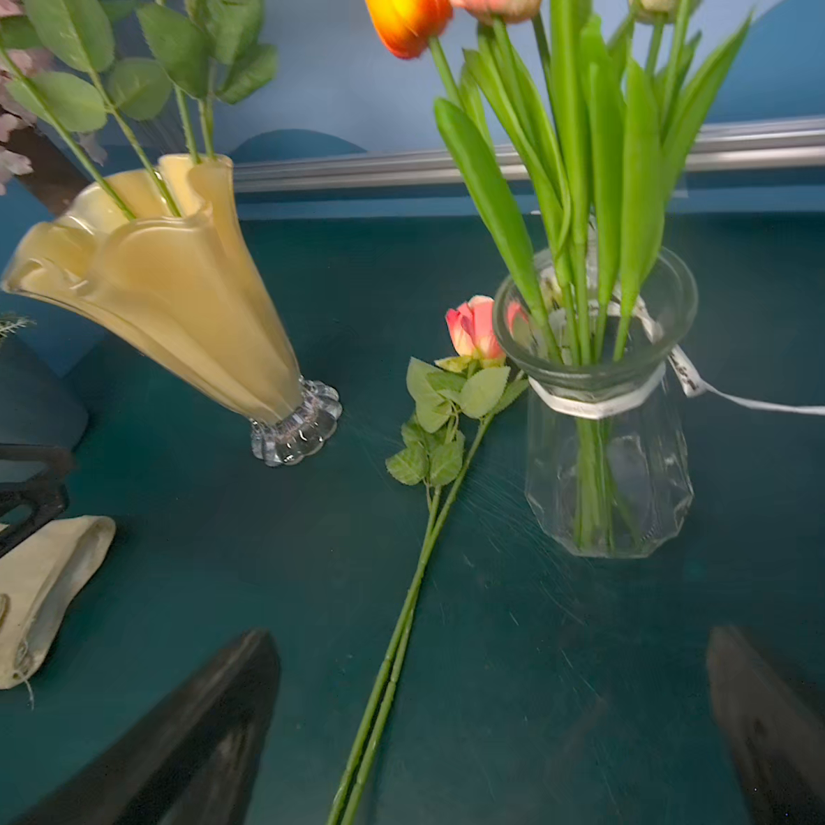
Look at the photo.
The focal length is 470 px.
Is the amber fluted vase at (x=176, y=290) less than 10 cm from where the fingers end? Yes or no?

no

